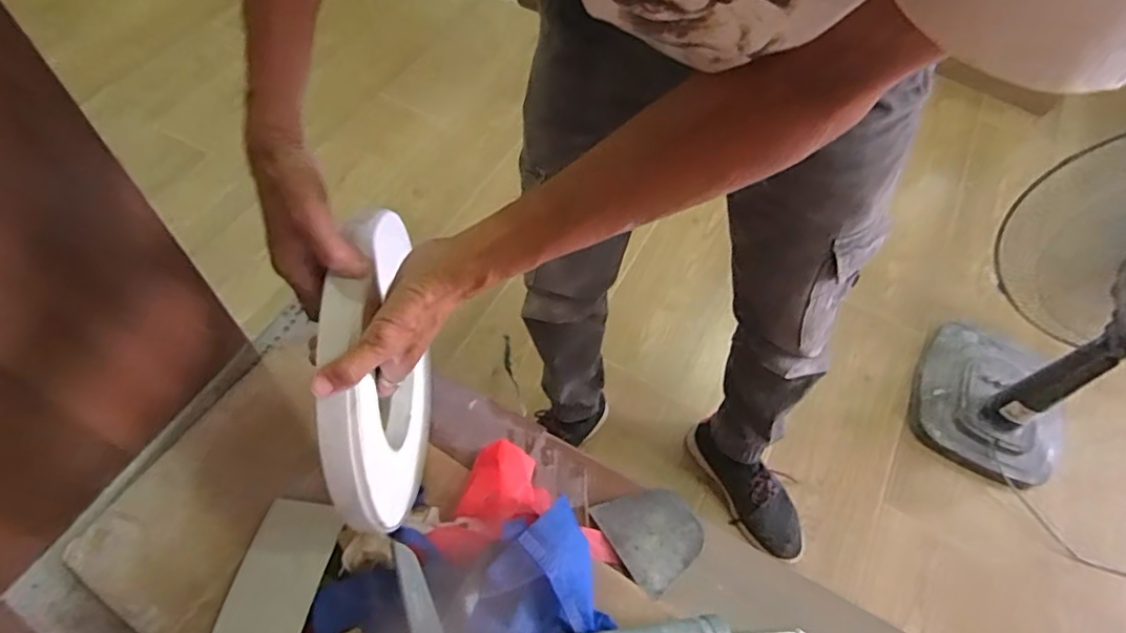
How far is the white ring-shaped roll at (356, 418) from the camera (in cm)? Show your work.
Opposite edges: (374, 213), (372, 534)
True size ≈ 28.5 cm
Apparent size = √((374 - 372)² + (534 - 213)²) = 321 px
Focal length ≈ 610 px
Distance = focal length · true size / apparent size = 610 · 28.5 / 321 = 54.2 cm
